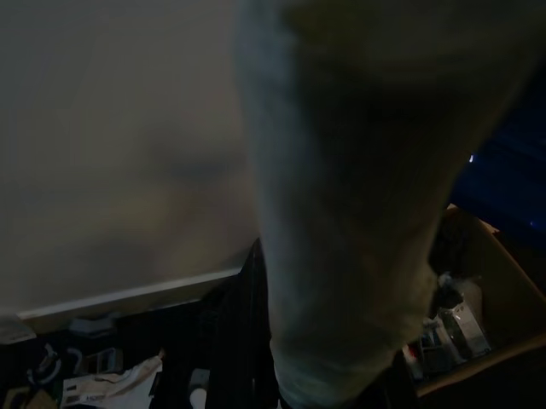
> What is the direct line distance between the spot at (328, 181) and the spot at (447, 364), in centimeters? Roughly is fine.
66 centimeters
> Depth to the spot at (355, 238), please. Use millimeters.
55 millimeters
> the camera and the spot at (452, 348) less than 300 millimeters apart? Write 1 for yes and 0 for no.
0
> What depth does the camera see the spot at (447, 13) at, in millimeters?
45 millimeters
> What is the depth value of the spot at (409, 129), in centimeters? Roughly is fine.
5 centimeters
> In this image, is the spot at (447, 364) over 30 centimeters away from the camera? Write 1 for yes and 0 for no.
1
